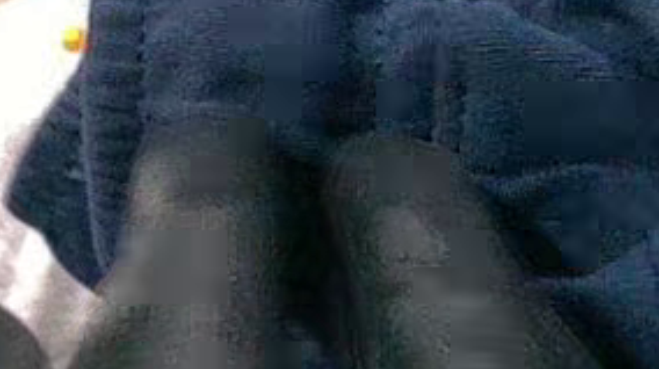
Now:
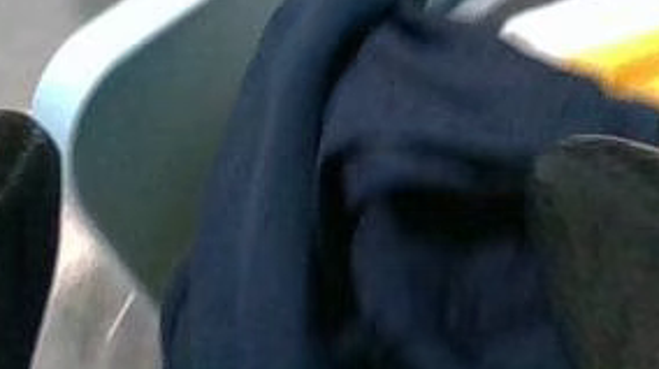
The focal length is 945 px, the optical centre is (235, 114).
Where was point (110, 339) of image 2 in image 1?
hidden
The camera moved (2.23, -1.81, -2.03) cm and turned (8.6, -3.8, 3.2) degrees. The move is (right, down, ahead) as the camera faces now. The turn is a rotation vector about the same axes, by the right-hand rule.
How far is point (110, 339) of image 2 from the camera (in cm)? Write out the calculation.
Same point in image 1: hidden, so can't triangulate
Estimated depth ≈ 97.0 cm
